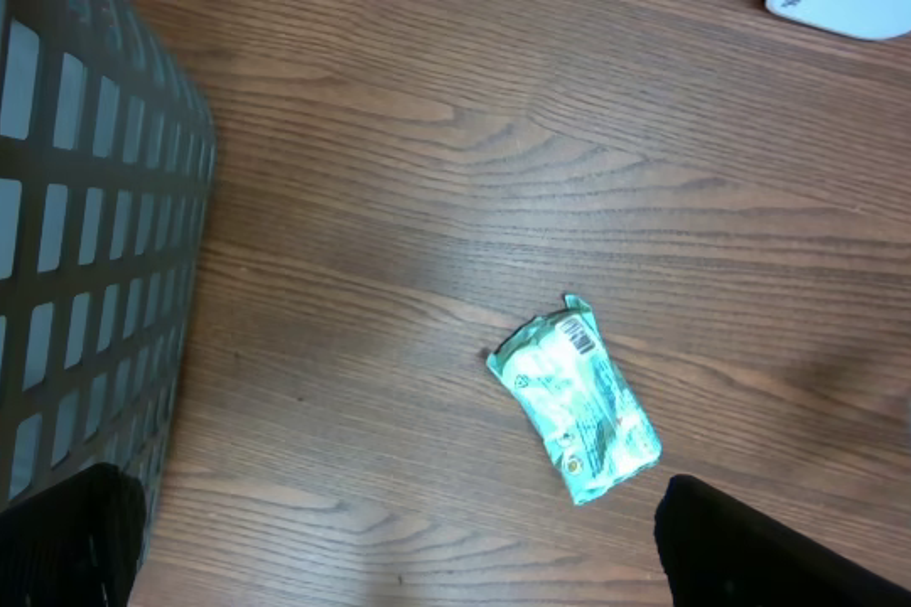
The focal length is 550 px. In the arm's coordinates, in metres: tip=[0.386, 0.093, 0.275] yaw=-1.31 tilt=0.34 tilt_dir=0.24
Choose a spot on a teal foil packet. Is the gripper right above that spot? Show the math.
Teal foil packet: at (552, 365)
Going straight down, the gripper lands at: (392, 306)
Gap right in the picture: about 0.104 m
Gap up in the picture: about -0.035 m
Picture right, in the arm's axes = (cos(yaw), sin(yaw)) = (cos(-1.31), sin(-1.31)) = (0.258, -0.966)
Picture up, in the arm's axes = (-sin(yaw), cos(yaw)) = (0.966, 0.258)
Move = gap right * picture right + gap up * picture up = 0.104 * (0.258, -0.966) + (-0.035) * (0.966, 0.258) = (-0.007, -0.109) m
Goal = tip + move = (0.386, 0.093) + (-0.007, -0.109) = (0.379, -0.016) m
Length of the move = sqrt((-0.007)^2 + (-0.109)^2) = 0.109 m
Lined up (within 0.02 m)? 0.109 >= 0.02, so no
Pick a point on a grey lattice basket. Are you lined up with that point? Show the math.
Grey lattice basket: at (19, 343)
Going straight down, the gripper lands at: (392, 306)
Gap right in the picture: about -0.103 m
Gap up in the picture: about 0.016 m, ignoring height (the point only appears below the landing spot because of the viewpoint)
Picture right, in the arm's axes = (cos(yaw), sin(yaw)) = (cos(-1.31), sin(-1.31)) = (0.258, -0.966)
Picture up, in the arm's axes = (-sin(yaw), cos(yaw)) = (0.966, 0.258)
Move = gap right * picture right + gap up * picture up = -0.103 * (0.258, -0.966) + 0.016 * (0.966, 0.258) = (-0.011, 0.104) m
Goal = tip + move = (0.386, 0.093) + (-0.011, 0.104) = (0.375, 0.197) m
Length of the move = sqrt((-0.011)^2 + 0.104^2) = 0.105 m
Lined up (within 0.02 m)? 0.105 >= 0.02, so no
